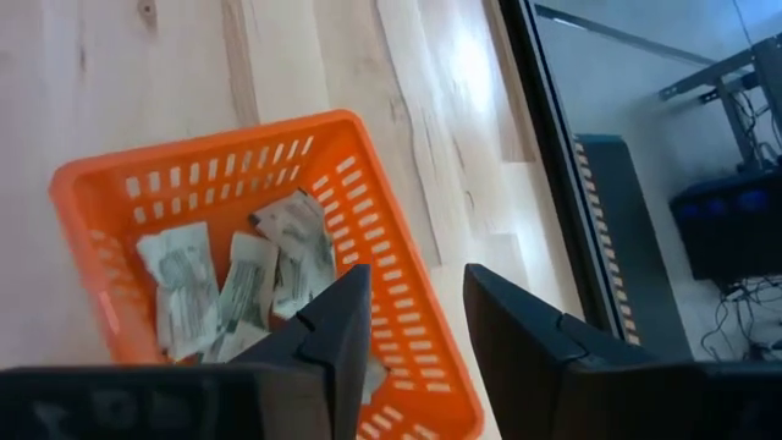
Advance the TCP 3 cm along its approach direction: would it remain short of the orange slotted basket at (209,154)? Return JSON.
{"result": true}
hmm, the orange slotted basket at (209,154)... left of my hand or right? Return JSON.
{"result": "left"}
